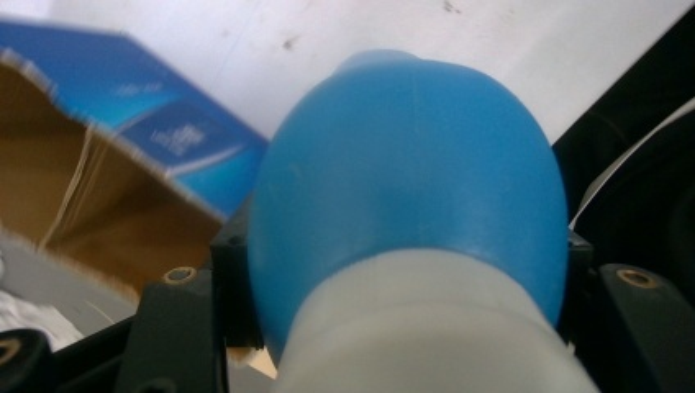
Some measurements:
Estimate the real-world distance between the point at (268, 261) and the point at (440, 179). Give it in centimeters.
4.4 cm
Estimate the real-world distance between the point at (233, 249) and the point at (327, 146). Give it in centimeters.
3.7 cm
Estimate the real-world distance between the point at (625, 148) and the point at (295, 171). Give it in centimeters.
47.2 cm
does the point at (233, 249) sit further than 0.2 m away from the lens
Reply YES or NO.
NO
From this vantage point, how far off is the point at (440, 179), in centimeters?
7.4 cm
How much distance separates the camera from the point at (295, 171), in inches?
3.2 in
